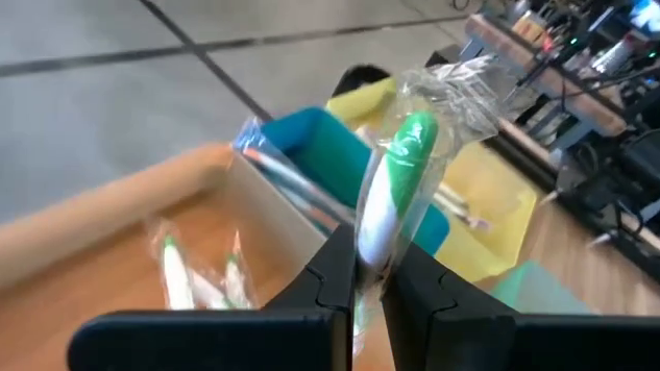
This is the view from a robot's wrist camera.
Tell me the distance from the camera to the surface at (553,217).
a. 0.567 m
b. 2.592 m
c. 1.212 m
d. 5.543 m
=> a.
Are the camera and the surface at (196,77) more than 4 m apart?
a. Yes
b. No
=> b.
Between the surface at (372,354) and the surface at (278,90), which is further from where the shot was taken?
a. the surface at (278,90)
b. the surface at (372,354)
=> a.
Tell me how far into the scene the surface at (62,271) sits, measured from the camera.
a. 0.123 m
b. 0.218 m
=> b.
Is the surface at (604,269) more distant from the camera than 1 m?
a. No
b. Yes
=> a.
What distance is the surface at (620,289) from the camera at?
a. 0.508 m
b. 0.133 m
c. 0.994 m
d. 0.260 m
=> a.
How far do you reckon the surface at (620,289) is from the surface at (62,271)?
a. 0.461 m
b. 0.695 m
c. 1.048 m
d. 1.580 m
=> b.
